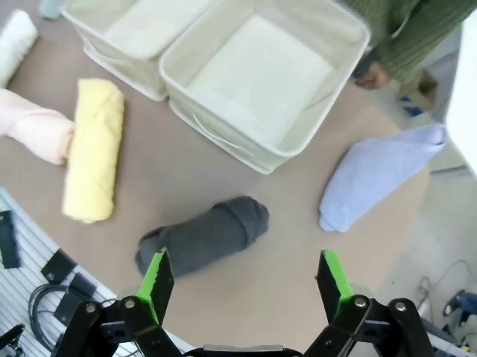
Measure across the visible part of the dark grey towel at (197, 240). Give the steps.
Physical size ≈ 20.5 cm
Edge pixels: (138, 265), (267, 212)
Size in the image = √((267 - 138)² + (265 - 212)²) = 139 px
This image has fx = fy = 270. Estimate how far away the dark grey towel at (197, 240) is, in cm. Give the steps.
Distance = focal length · physical size / size in the image = 270 · 20.5 / 139 = 39.8 cm
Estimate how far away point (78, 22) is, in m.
0.302
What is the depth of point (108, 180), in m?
0.379
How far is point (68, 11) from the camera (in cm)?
31.3
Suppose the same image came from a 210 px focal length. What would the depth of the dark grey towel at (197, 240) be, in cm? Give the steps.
Distance = focal length · physical size / size in the image = 210 · 20.5 / 139 = 31.0 cm
